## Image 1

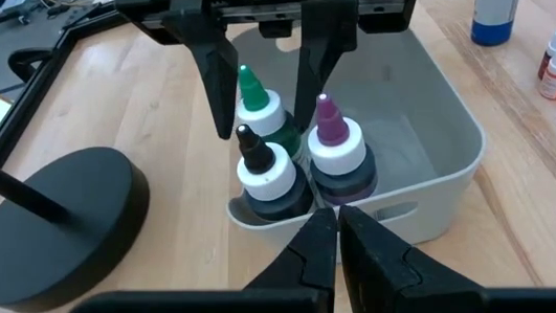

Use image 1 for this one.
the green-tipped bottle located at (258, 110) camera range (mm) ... 189
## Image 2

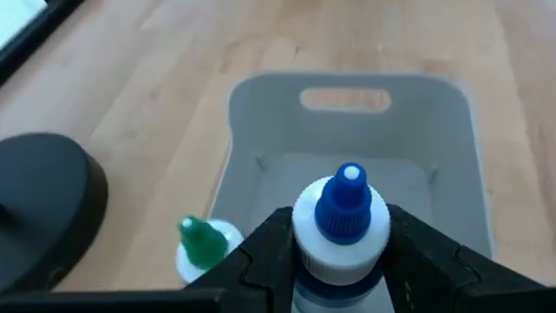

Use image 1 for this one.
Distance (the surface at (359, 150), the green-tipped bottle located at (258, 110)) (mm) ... 62
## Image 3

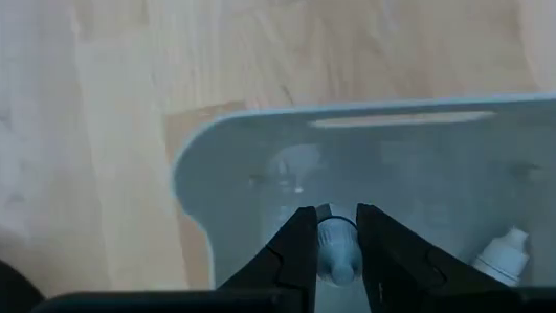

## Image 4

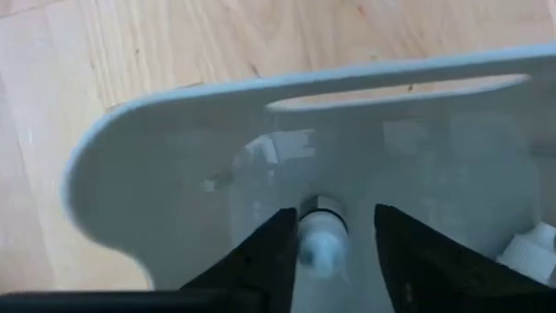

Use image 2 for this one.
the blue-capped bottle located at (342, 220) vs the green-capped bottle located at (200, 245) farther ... green-capped bottle
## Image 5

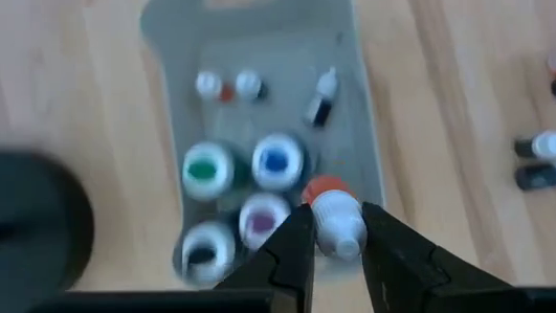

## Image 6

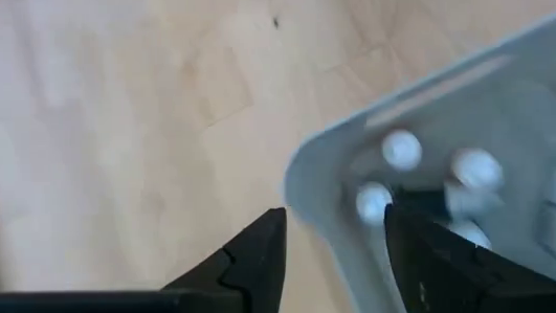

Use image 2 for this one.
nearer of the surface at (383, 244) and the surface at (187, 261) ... surface at (383, 244)
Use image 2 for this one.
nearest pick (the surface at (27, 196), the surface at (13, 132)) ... surface at (27, 196)
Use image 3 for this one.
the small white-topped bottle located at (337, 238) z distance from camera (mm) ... 94
